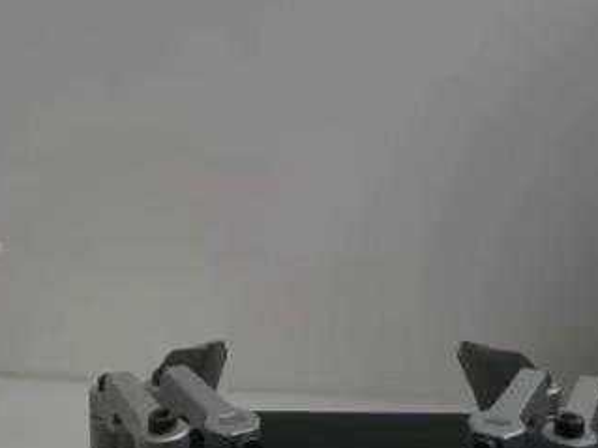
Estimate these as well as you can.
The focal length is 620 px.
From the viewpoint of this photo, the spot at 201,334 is 691mm away.
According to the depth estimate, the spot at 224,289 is 687mm from the camera.
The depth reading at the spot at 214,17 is 653mm.
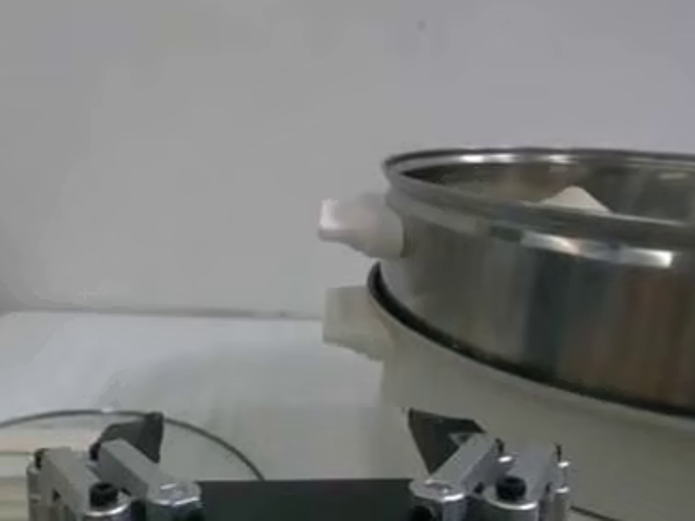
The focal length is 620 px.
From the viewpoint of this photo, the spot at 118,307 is 699mm away.
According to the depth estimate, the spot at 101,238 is 673mm from the camera.
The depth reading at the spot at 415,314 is 320mm.
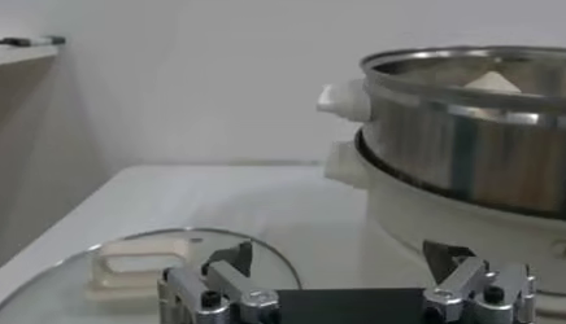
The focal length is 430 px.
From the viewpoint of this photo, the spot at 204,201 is 628mm away.
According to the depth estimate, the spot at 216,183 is 688mm from the camera.
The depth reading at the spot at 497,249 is 262mm.
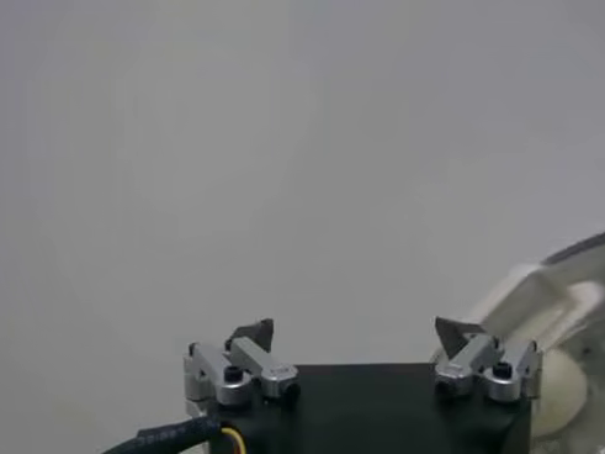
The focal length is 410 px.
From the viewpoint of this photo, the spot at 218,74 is 571mm away.
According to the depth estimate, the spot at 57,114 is 572mm from the camera.
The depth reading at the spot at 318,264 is 579mm.
